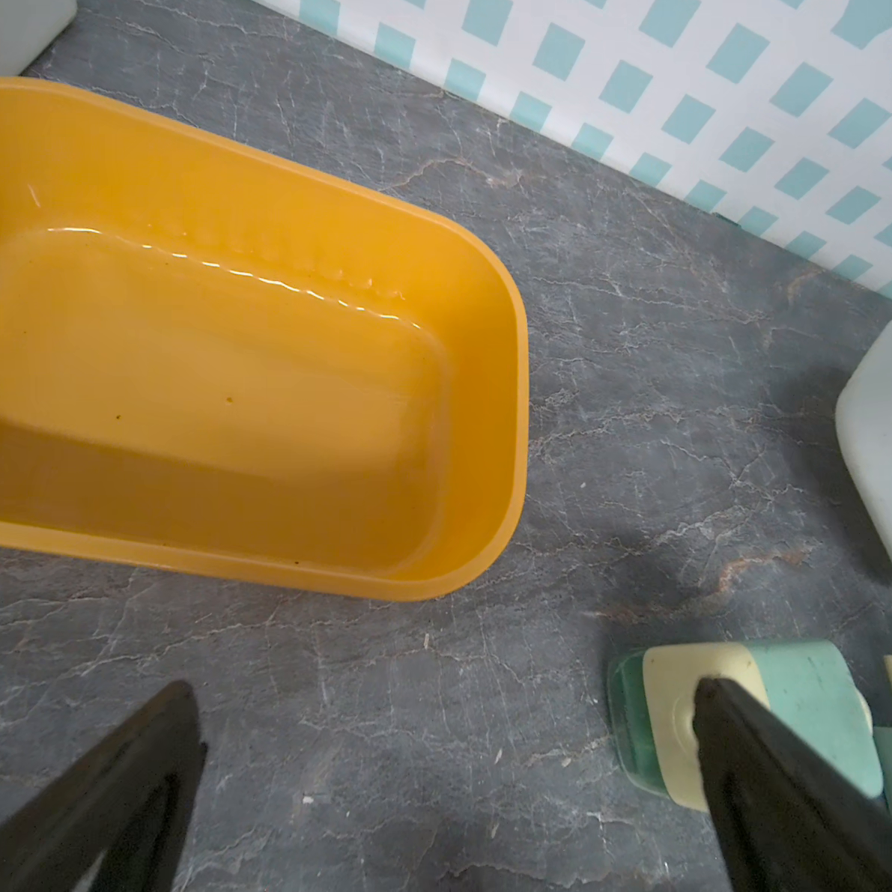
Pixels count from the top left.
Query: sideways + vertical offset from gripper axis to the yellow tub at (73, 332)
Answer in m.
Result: 0.163 to the left and 0.024 up
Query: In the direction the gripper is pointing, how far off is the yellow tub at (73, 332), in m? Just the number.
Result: 0.154
